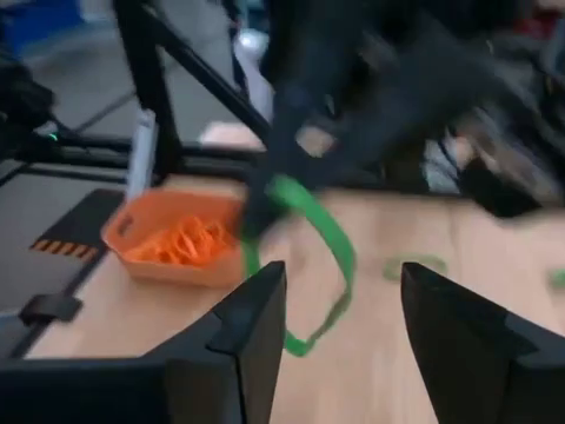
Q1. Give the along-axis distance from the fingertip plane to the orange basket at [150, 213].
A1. Estimated 33.3 centimeters.

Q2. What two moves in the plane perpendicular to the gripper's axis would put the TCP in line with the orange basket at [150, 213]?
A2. Move the gripper 20.0 centimeters left and 10.5 centimeters down.

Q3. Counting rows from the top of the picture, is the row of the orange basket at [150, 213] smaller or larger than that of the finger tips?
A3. The row number is smaller for the orange basket at [150, 213].

